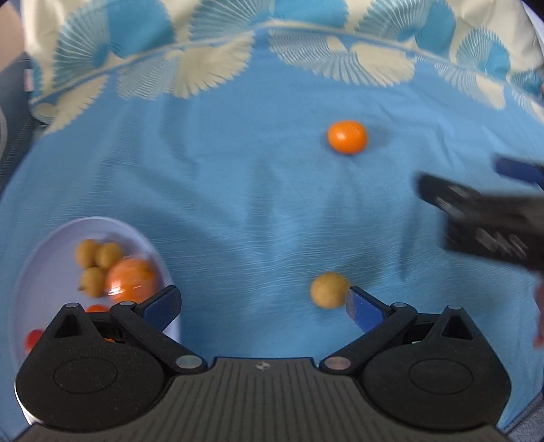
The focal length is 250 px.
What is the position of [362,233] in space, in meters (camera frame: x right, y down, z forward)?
(0.081, 0.005, 0.201)

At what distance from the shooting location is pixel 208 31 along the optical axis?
1.041ft

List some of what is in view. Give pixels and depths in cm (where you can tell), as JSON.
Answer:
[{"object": "small yellow-brown fruit", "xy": [328, 290], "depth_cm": 16.6}, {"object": "loose orange fruit", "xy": [347, 137], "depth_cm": 22.0}, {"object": "pale blue plate", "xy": [44, 252]}]

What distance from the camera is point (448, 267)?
180mm

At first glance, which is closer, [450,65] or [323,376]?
[323,376]

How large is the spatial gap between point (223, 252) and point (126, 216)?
0.103 meters

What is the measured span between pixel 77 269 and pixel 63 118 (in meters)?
0.314

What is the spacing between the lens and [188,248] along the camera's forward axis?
0.199 m

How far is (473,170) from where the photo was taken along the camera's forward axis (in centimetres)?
22.6

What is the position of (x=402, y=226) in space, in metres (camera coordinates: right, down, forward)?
(0.122, -0.001, 0.201)

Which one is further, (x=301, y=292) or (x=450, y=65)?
(x=450, y=65)

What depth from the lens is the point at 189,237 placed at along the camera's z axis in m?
0.203

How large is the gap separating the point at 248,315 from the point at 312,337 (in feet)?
0.160

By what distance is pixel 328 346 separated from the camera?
162mm

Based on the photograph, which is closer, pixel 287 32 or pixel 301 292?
pixel 301 292

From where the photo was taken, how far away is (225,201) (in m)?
0.218

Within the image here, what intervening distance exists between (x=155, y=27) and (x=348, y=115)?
0.347 meters

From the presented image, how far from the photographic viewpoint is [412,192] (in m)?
0.217
